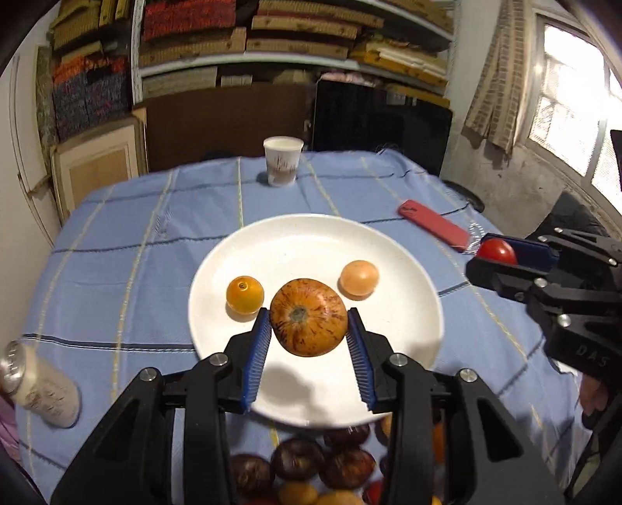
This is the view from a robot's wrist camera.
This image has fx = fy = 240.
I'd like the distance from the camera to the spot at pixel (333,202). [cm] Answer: 41.9 cm
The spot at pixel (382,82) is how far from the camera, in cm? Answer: 113.3 cm
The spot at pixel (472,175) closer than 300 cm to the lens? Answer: Yes
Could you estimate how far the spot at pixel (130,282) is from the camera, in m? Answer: 0.244 m
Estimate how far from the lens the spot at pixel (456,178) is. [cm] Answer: 144.0 cm
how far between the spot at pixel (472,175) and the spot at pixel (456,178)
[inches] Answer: 6.0 in
